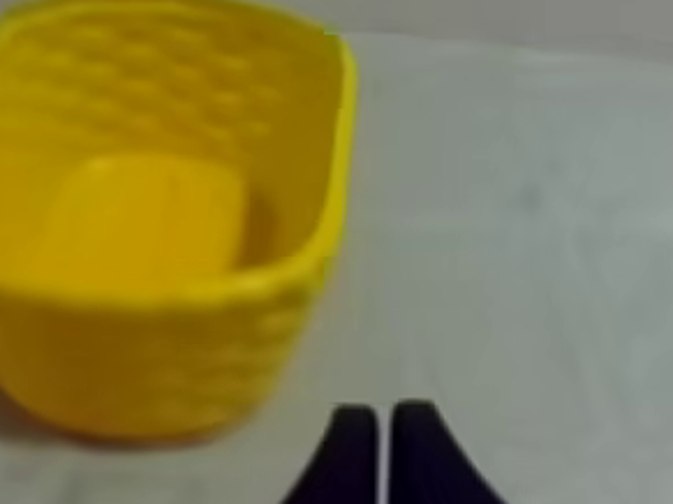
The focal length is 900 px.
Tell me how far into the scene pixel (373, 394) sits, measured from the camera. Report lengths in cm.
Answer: 44.3 centimeters, roughly.
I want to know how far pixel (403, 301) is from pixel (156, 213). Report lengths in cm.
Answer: Estimated: 15.2 centimeters.
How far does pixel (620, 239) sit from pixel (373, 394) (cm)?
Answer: That's roughly 21.0 centimeters.
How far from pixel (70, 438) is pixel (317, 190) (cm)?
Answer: They're about 16.8 centimeters apart.
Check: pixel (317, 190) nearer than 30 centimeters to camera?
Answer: No
